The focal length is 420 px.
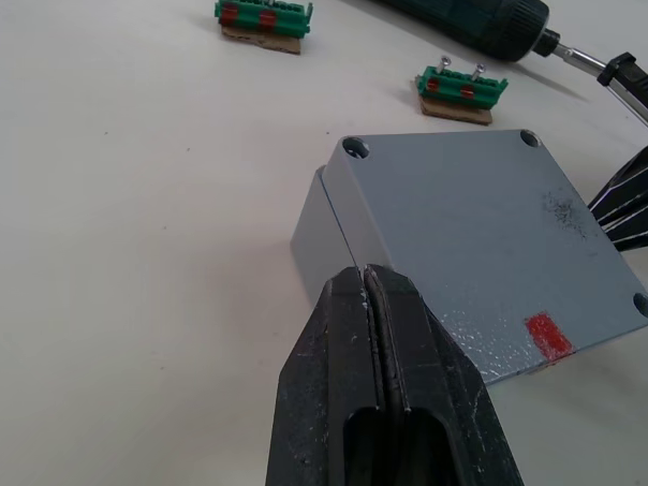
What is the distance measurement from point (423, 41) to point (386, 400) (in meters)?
0.255

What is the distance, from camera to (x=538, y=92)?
0.897ft

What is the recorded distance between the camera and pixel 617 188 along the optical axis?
156mm

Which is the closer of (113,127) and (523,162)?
(523,162)

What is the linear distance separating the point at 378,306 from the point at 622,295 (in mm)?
83

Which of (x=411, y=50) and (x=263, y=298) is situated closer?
(x=263, y=298)

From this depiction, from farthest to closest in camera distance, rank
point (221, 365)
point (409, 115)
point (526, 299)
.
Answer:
point (409, 115), point (221, 365), point (526, 299)

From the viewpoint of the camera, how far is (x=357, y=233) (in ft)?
0.374

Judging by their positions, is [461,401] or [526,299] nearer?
[461,401]

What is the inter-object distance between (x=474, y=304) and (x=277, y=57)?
168mm

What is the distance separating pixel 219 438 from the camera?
0.120 meters

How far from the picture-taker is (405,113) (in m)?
0.222

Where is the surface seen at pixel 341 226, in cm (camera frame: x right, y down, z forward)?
(0.5, -0.5, 12.1)

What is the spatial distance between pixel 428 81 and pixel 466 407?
0.197 metres

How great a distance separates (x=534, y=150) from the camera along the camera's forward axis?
0.140m

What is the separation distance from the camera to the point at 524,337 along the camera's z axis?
0.102 metres

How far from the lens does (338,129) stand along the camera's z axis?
201 millimetres

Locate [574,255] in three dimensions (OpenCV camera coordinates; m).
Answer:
(0.072, 0.004, 0.120)

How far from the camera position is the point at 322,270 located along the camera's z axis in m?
0.135

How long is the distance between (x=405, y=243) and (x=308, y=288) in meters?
0.053

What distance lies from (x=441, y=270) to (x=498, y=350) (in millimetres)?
23

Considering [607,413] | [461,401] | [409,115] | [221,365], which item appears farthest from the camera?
[409,115]

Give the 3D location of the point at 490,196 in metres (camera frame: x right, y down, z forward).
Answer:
(0.049, -0.013, 0.123)
